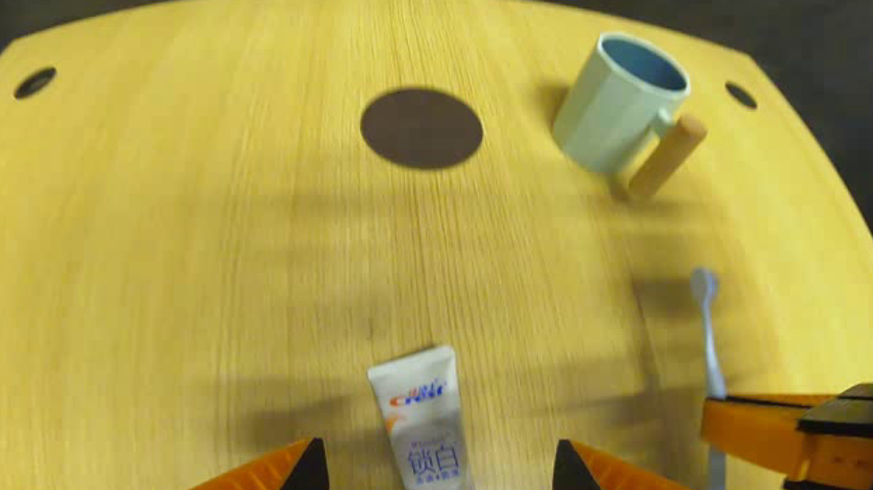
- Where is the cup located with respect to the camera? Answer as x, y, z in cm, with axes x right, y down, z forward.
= (13.1, -12.9, 28.9)
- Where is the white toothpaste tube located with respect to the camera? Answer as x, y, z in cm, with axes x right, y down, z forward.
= (-0.1, 12.4, 20.3)
